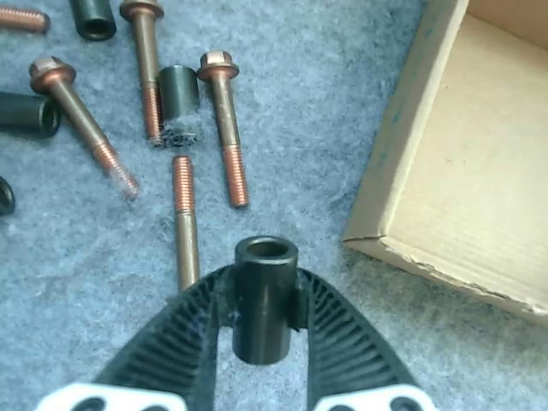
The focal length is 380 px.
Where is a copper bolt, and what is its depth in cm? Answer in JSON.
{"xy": [217, 68], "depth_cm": 18.5}
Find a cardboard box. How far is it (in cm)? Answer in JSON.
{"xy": [451, 203], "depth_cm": 20.3}
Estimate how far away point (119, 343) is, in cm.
17.4
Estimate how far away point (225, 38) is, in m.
0.202
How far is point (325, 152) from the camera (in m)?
0.200
